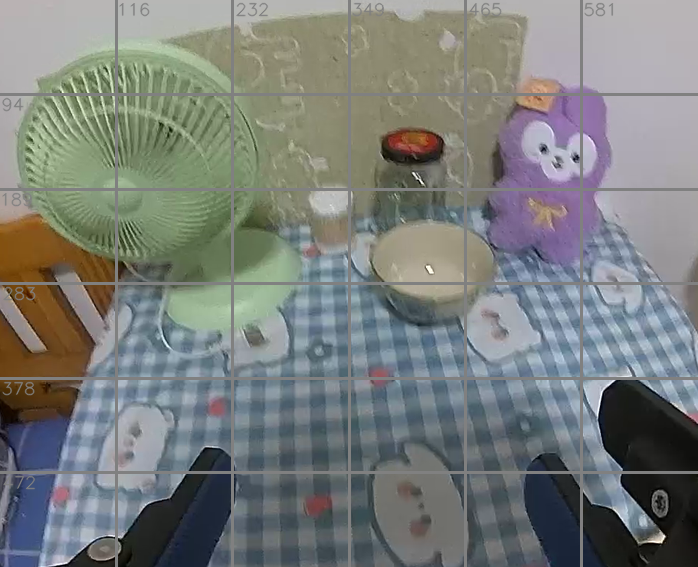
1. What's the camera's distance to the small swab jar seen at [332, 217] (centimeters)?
55.3
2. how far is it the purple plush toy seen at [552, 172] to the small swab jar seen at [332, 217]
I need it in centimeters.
26.5
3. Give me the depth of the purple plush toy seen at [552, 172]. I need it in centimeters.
50.0
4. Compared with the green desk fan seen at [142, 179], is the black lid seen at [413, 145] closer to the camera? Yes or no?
No.
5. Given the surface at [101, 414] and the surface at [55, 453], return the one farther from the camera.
surface at [55, 453]
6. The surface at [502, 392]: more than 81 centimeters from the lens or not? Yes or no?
No.
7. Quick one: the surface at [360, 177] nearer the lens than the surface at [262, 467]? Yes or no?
No.
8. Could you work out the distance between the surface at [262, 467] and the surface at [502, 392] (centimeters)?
23.3
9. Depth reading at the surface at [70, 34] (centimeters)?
43.1
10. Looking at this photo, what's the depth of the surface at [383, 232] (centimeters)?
55.9
